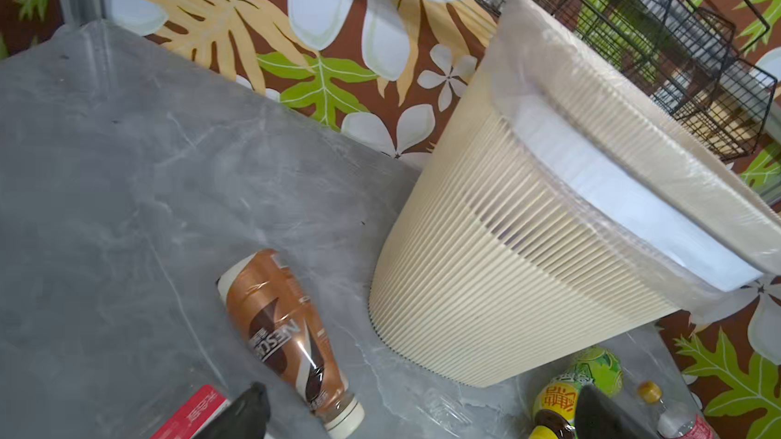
The distance from the fingertips to the brown bottle located at (x=284, y=331) is 0.191 meters.
